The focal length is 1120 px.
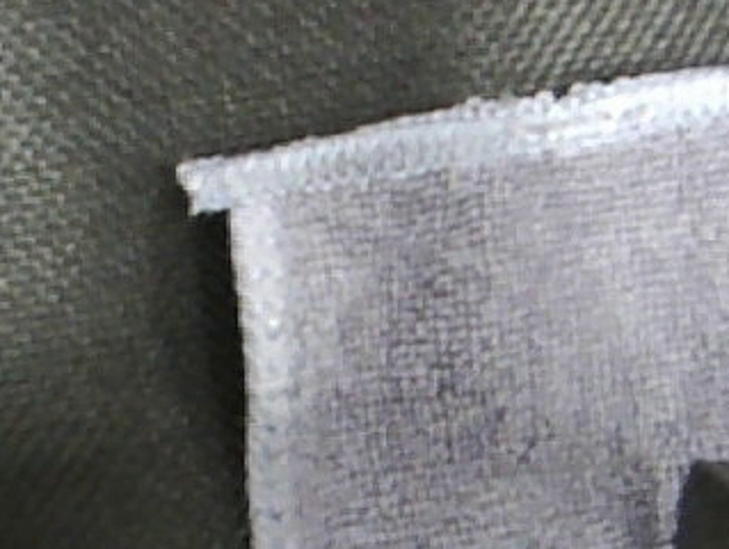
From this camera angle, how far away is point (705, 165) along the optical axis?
13.6cm

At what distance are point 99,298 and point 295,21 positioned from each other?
0.127 ft

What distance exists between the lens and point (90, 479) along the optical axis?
5.00 inches

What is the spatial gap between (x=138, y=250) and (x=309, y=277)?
0.065 feet

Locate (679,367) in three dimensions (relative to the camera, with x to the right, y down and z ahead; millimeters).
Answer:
(37, 11, 137)

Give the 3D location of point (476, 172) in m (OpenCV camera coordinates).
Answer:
(0.013, -0.012, 0.132)

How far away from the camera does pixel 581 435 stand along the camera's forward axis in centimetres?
13.5

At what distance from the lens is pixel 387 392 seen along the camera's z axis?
0.430 feet

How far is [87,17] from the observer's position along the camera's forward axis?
0.407 ft

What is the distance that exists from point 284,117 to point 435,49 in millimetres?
20

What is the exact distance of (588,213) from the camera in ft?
0.444

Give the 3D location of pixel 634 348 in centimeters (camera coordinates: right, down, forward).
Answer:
(3.1, 0.9, 13.6)

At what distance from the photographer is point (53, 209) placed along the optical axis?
0.407ft

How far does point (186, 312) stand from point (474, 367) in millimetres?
34

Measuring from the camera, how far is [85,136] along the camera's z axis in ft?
0.409

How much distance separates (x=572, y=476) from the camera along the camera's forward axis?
0.443ft

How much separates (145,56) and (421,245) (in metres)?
0.039

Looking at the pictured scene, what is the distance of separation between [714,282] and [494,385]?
1.14 inches
